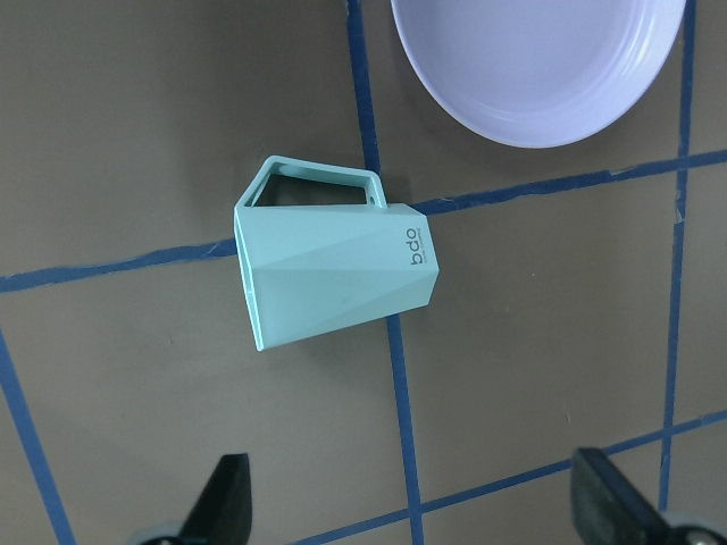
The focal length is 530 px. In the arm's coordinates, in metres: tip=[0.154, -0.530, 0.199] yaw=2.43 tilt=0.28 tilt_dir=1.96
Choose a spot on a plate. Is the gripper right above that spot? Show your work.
Plate: at (531, 73)
Going straight down, the gripper lands at: (330, 326)
Error right in the image ~ 0.150 m
Error up in the image ~ 0.139 m
Image right, in the arm's axes = (cos(yaw), sin(yaw)) = (cos(2.43), sin(2.43)) = (-0.757, 0.653)
Image up, in the arm's axes = (-sin(yaw), cos(yaw)) = (-0.653, -0.757)
Move = error right * image right + error up * image up = 0.150 * (-0.757, 0.653) + 0.139 * (-0.653, -0.757) = (-0.204, -0.007) m
Goal = tip + move = (0.154, -0.530) + (-0.204, -0.007) = (-0.050, -0.537) m
Length of the move = sqrt((-0.204)**2 + (-0.007)**2) = 0.204 m
Lined up (within 0.02 m)? 0.204 >= 0.02, so no
